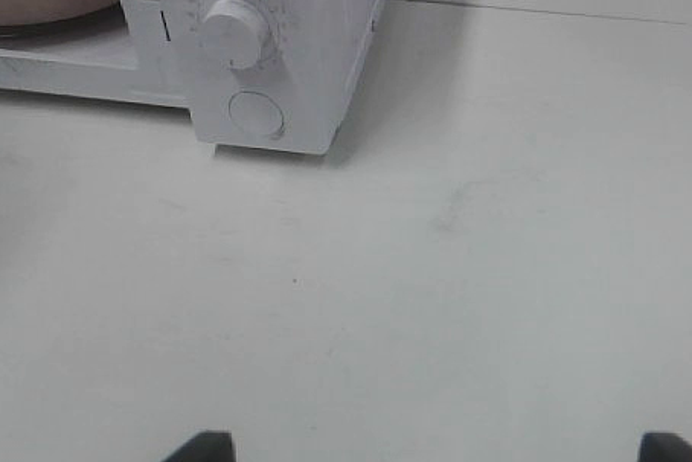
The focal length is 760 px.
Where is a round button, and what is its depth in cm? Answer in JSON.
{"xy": [253, 113], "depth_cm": 50.3}
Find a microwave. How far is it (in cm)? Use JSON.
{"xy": [250, 40], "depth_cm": 44.3}
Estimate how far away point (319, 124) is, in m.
0.504
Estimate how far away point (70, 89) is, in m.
0.536
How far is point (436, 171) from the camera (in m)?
0.540
